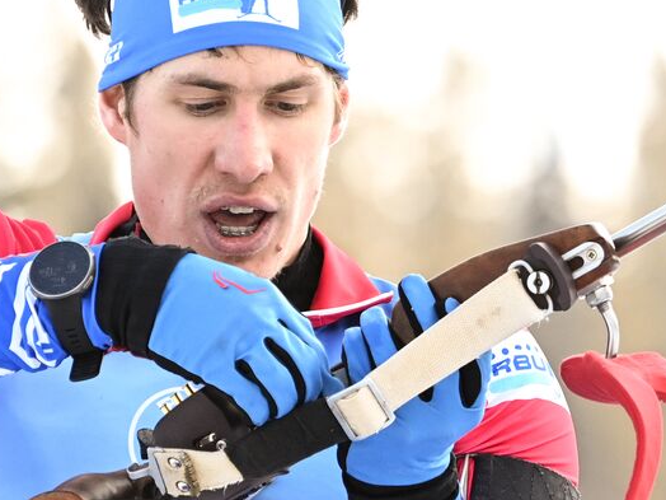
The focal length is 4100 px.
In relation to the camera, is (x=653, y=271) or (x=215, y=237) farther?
(x=653, y=271)

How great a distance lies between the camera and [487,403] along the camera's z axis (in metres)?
5.77

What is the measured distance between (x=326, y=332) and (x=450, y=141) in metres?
58.2

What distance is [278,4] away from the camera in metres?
6.05

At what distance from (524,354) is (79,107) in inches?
1531

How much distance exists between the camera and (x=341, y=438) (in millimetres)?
4993

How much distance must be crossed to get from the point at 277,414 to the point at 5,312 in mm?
404

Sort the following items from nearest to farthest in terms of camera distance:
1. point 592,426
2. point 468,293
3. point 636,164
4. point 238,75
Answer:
point 468,293 → point 238,75 → point 592,426 → point 636,164

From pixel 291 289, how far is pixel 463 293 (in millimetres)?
1370

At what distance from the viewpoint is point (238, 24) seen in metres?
5.98

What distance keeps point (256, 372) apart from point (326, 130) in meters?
1.19

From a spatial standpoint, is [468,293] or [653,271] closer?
[468,293]

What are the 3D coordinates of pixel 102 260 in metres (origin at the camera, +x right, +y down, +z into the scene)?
(-0.29, 0.01, 5.17)

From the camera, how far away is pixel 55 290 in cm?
509

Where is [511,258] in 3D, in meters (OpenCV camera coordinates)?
(0.21, 0.01, 4.92)

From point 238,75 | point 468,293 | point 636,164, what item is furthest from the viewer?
point 636,164

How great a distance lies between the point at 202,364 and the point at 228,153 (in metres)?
0.91

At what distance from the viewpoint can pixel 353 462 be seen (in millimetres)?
5172

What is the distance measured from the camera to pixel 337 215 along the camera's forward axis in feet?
195

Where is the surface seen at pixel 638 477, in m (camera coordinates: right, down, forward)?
(0.38, 0.28, 5.11)

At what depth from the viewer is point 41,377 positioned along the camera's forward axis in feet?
19.3

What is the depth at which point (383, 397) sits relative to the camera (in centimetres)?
487
